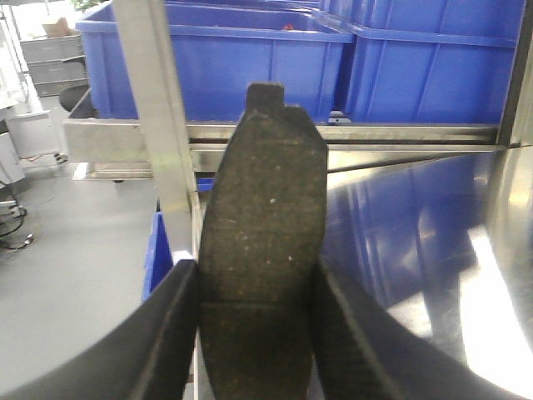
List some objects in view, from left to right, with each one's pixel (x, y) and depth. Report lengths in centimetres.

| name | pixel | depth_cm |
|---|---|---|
| blue plastic bin | [158, 260] | 99.7 |
| blue plastic bin | [220, 52] | 70.9 |
| blue plastic bin | [386, 76] | 74.1 |

